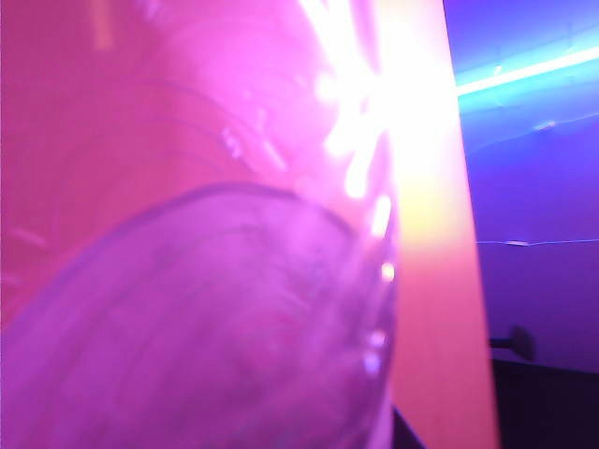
[request] How much more remote from the camera is the spot at <506, 125> than the spot at <332, 172>?
Options: 1.263 metres | 0.577 metres
[reply] 1.263 metres
[request] Length of the straight line joining the spot at <332, 172> and the spot at <577, 330>?
Options: 1.572 metres | 2.606 metres
[reply] 1.572 metres
[request] From the camera, how far is the spot at <349, 78>?
Options: 0.564 metres | 0.226 metres | 0.357 metres
[reply] 0.357 metres
[request] Depth of the spot at <483, 398> from the viewer?
Options: 0.551 metres | 0.911 metres | 1.507 metres | 0.333 metres
[reply] 0.551 metres
[request] Which object has the greater depth, the spot at <432, 347> or the spot at <577, 330>?
Options: the spot at <577, 330> | the spot at <432, 347>
[reply] the spot at <577, 330>
[request] depth of the spot at <560, 386>
Options: 0.917 metres | 1.350 metres | 0.623 metres
[reply] 1.350 metres
[request] distance from the spot at <483, 398> to the spot at <560, 386>?
Options: 1.028 metres | 0.668 metres
[reply] 1.028 metres
